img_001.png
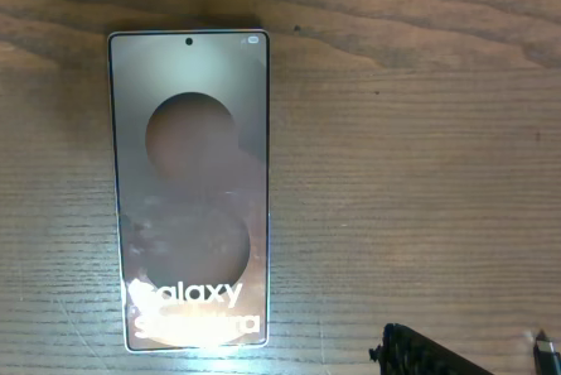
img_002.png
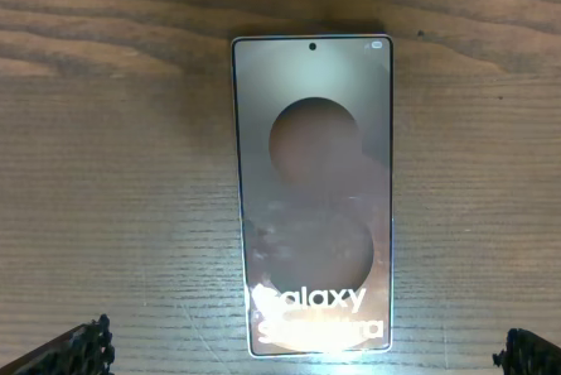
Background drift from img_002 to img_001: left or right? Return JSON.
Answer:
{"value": "left"}
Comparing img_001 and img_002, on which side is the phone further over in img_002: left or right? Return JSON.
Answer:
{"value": "right"}
